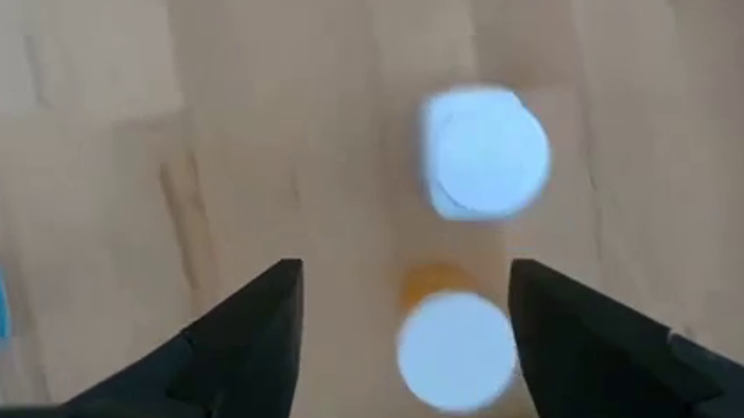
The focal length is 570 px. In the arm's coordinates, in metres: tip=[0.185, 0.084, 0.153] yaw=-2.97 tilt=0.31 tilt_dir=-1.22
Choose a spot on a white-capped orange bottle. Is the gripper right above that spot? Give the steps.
White-capped orange bottle: pixel (455, 346)
Where the gripper would land: (404, 197)
Error right in the picture ≈ 0.019 m
Error up in the picture ≈ -0.050 m
Picture right, in the arm's axes = (cos(yaw), sin(yaw)) = (cos(-2.97), sin(-2.97)) = (-0.985, -0.171)
Picture up, in the arm's axes = (-sin(yaw), cos(yaw)) = (0.171, -0.985)
Move = error right × picture right + error up × picture up = 0.019 × (-0.985, -0.171) + (-0.050) × (0.171, -0.985) = (-0.027, 0.046) m
Goal = tip + move = (0.185, 0.084) + (-0.027, 0.046) = (0.158, 0.130) m
Distance to move = √((-0.027)² + 0.046²) = 0.053 m
Lined up (within 0.02 m)? 0.053 ≥ 0.02, so no
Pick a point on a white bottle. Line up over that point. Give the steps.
White bottle: pixel (485, 154)
Where the gripper would land: (404, 197)
Error right in the picture ≈ 0.025 m
Error up in the picture ≈ 0.022 m
Picture right, in the arm's axes = (cos(yaw), sin(yaw)) = (cos(-2.97), sin(-2.97)) = (-0.985, -0.171)
Picture up, in the arm's axes = (-sin(yaw), cos(yaw)) = (0.171, -0.985)
Move = error right × picture right + error up × picture up = 0.025 × (-0.985, -0.171) + 0.022 × (0.171, -0.985) = (-0.021, -0.026) m
Goal = tip + move = (0.185, 0.084) + (-0.021, -0.026) = (0.164, 0.058) m
Distance to move = √((-0.021)² + (-0.026)²) = 0.033 m
Lined up before the move (within 0.02 m)? 0.033 ≥ 0.02, so no
